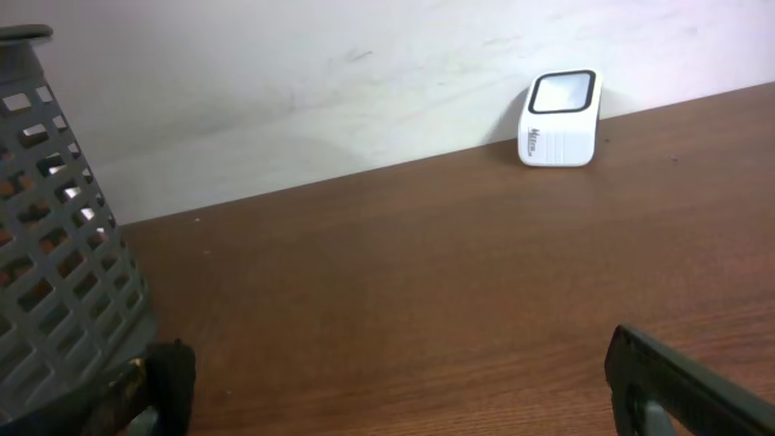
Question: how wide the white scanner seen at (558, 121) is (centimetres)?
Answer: Around 8.9 centimeters.

